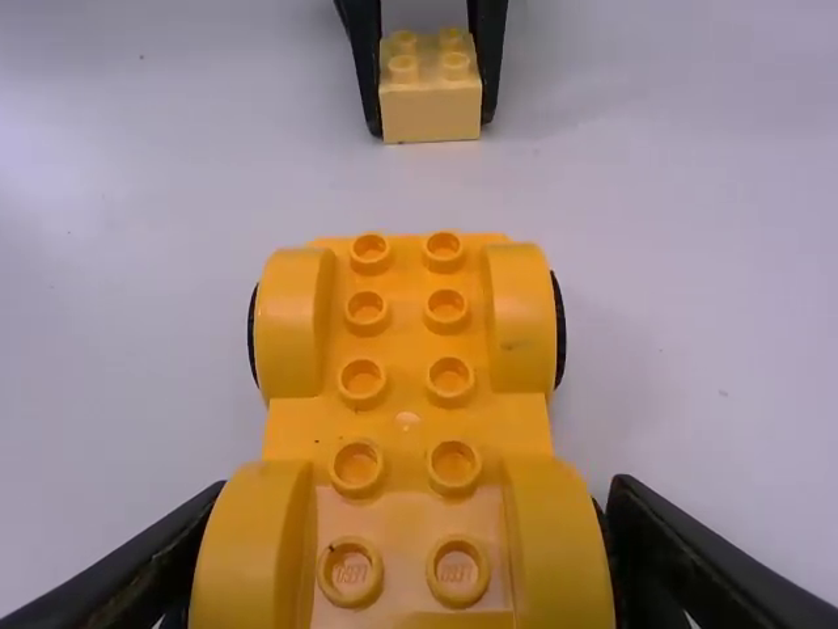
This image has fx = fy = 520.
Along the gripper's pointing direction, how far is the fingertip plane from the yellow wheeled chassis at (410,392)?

9 millimeters.

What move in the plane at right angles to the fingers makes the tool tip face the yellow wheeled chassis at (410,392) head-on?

Left: 3 millimeters and up: 20 millimeters.

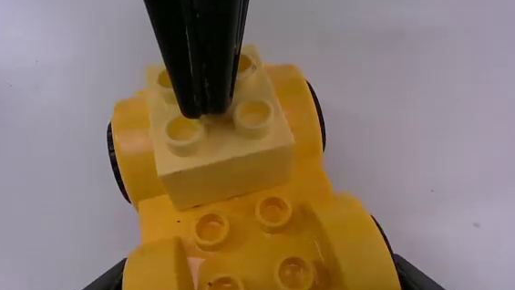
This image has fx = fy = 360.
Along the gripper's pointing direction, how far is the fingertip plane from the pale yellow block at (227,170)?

7 millimeters.

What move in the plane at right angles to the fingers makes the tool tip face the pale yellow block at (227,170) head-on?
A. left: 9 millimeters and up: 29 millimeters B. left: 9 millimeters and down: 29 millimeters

A

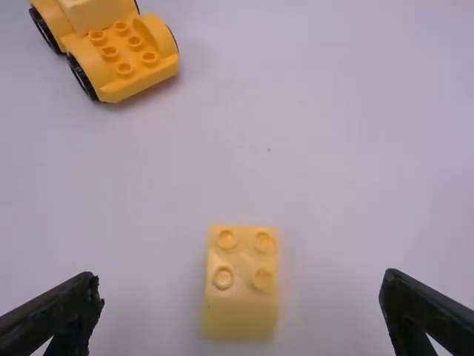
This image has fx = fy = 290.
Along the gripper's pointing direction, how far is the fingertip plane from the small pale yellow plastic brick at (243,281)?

21 millimeters.

